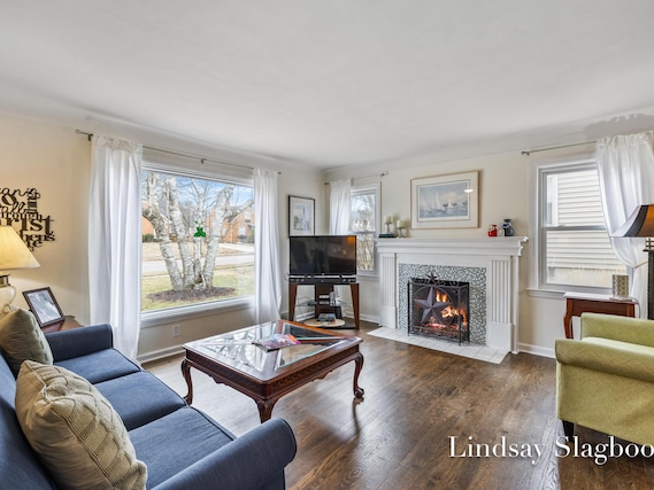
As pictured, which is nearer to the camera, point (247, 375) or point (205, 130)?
point (247, 375)

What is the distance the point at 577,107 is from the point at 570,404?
7.67 ft

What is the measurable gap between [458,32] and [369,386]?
2.59m

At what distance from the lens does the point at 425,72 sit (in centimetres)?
222

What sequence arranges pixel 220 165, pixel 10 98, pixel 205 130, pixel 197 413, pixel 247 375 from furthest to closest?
pixel 220 165 > pixel 205 130 > pixel 10 98 > pixel 247 375 > pixel 197 413

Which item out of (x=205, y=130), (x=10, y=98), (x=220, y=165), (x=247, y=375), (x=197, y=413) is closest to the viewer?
(x=197, y=413)

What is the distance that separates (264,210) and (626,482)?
12.9ft

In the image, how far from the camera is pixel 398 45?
1.90 m

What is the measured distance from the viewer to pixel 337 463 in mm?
1895

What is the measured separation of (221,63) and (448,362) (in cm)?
327

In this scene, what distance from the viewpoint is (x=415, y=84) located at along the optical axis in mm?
2384

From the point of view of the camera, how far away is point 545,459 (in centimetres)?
191

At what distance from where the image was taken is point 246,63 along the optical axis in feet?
6.90

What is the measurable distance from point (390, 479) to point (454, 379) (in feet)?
4.77

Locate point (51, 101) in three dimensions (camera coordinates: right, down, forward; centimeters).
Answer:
(-213, -111, 259)

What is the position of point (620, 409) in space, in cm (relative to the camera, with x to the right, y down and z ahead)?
(164, 92, 187)

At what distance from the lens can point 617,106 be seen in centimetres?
275

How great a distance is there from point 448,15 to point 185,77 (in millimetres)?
1679

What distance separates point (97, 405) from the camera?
0.94 meters

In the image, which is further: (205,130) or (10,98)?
(205,130)

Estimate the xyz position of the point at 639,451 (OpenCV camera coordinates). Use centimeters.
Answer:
(183, 121, 195)

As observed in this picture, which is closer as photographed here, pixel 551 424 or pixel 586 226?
pixel 551 424

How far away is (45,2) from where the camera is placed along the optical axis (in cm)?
155
